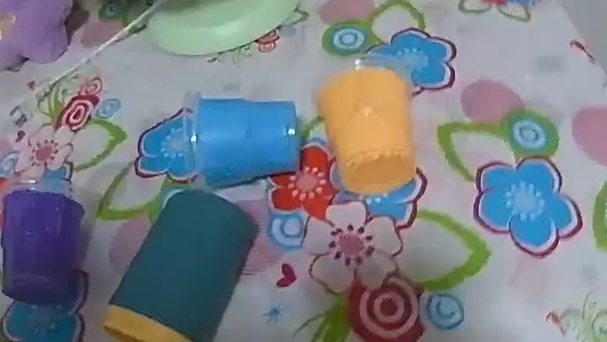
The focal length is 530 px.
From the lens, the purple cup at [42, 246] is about 35 centimetres away.
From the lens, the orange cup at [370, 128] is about 35 centimetres away.
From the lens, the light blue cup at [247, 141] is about 37 centimetres away.
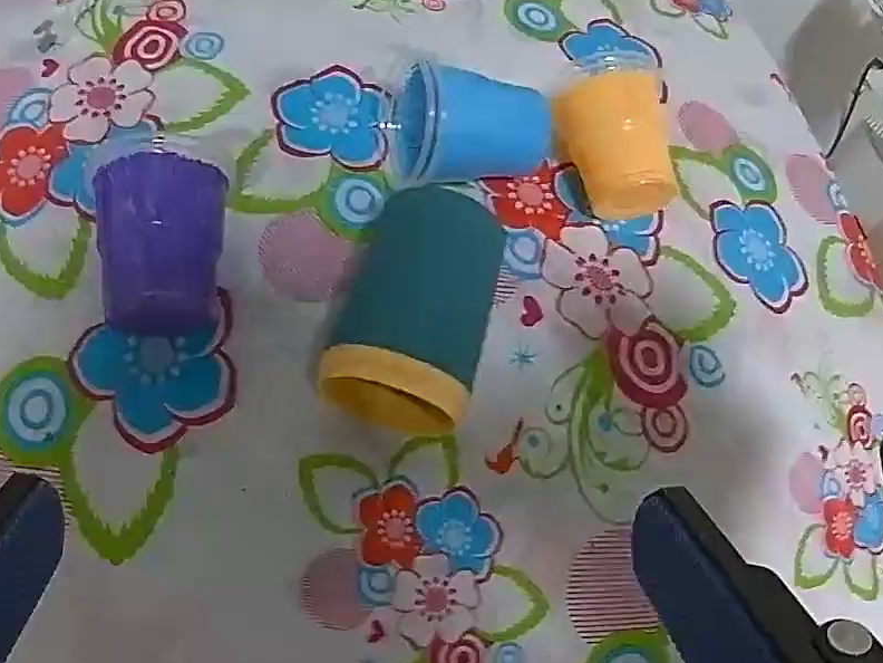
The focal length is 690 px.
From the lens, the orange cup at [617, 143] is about 36 centimetres away.
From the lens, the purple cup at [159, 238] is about 30 centimetres away.
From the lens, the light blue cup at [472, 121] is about 34 centimetres away.
